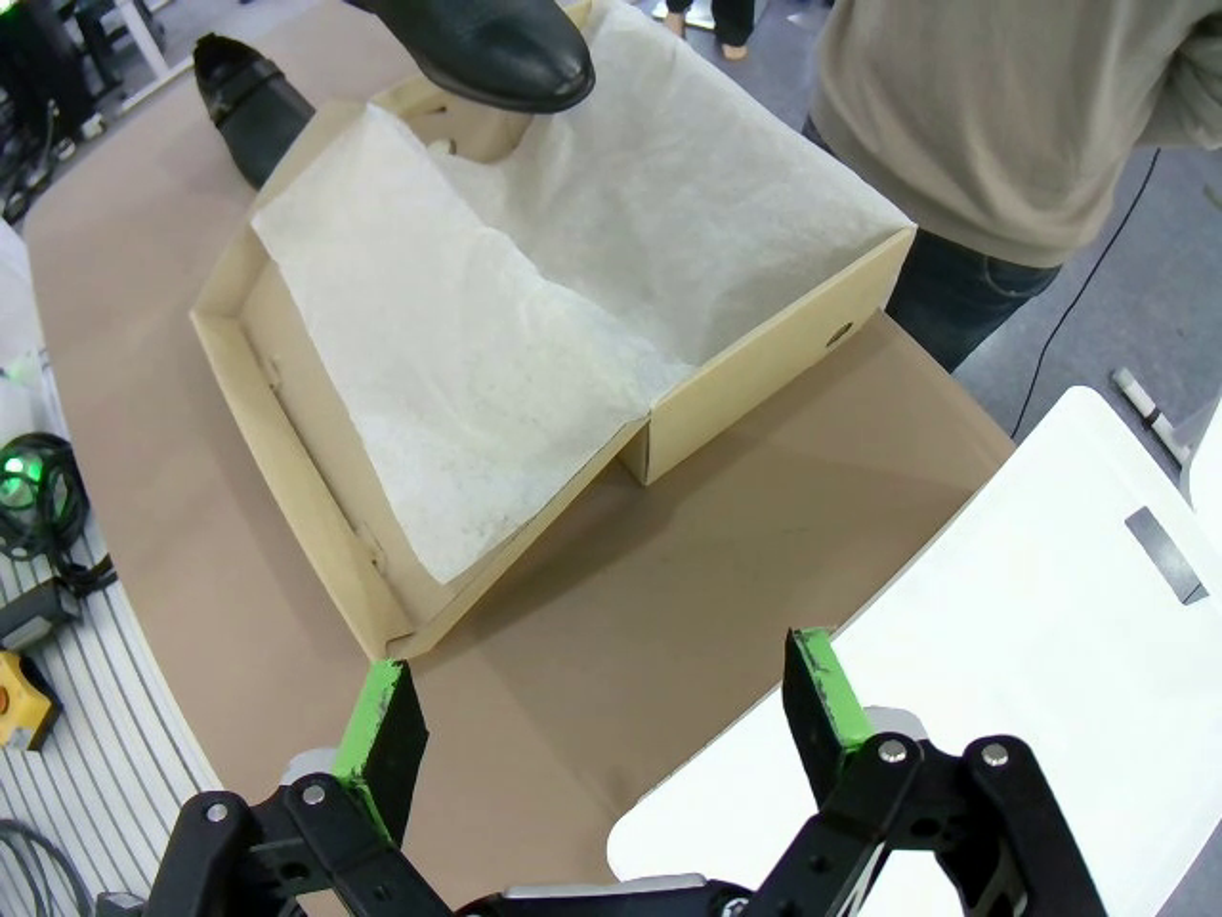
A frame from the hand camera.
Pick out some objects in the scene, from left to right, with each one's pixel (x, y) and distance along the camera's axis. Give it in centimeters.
- black leather shoe: [258, 115]; 52.7 cm
- cardboard shoe box: [302, 438]; 47.4 cm
- white tissue paper: [474, 386]; 39.3 cm
- black leather shoe: [503, 54]; 30.2 cm
- white tissue paper: [669, 199]; 47.3 cm

